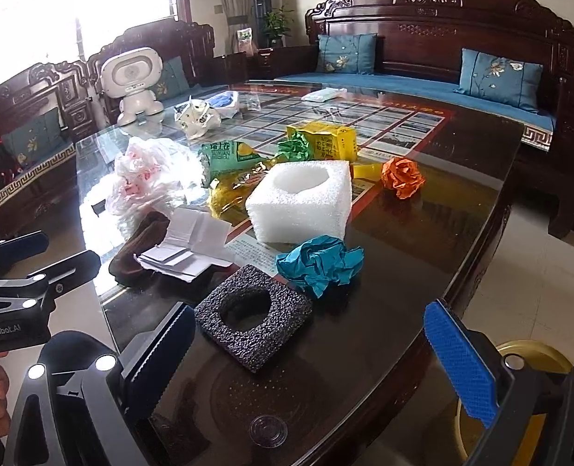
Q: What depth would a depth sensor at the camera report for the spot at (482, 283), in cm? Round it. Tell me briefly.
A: 78 centimetres or so.
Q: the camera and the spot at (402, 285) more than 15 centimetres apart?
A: Yep
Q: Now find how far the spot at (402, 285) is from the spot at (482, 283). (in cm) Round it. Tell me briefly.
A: It comes to 80 centimetres.
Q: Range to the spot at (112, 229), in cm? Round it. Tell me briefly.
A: It's roughly 35 centimetres from the lens.
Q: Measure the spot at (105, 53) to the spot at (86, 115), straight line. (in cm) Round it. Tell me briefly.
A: The distance is about 76 centimetres.
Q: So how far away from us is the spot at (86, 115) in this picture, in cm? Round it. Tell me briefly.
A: I'd say 128 centimetres.
